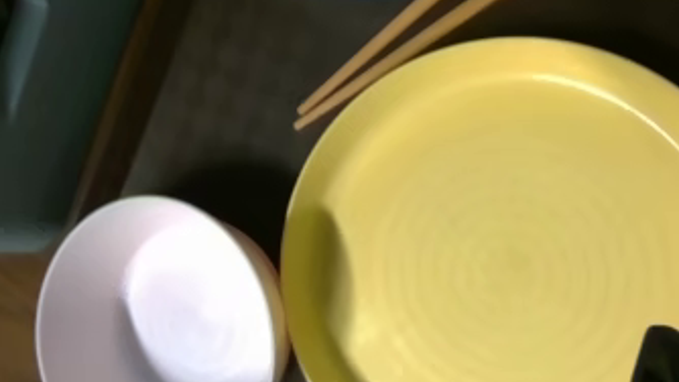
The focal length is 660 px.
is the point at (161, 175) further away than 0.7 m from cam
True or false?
false
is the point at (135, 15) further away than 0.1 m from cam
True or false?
true
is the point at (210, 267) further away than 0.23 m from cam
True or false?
true
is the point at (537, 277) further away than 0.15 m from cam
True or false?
true
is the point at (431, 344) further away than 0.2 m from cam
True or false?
true
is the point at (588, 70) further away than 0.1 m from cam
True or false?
true
